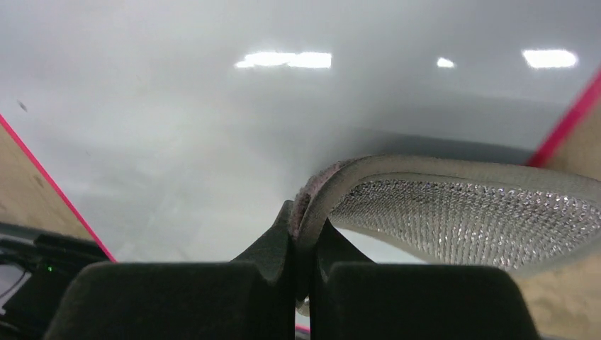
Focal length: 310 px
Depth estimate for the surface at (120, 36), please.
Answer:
It's roughly 13 cm from the lens.
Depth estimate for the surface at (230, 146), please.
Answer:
It's roughly 16 cm from the lens.
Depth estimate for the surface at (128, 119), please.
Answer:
It's roughly 17 cm from the lens.
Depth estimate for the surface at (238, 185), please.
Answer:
It's roughly 18 cm from the lens.
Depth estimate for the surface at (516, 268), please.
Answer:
It's roughly 16 cm from the lens.
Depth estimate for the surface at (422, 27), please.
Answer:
It's roughly 10 cm from the lens.
